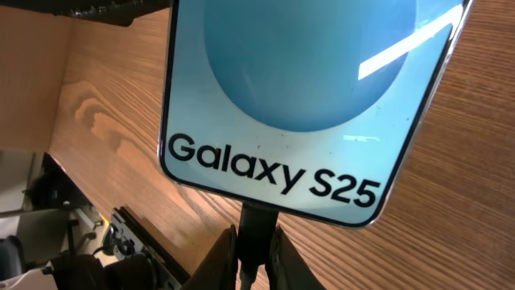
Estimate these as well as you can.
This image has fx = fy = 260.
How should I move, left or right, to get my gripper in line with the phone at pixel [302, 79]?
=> right
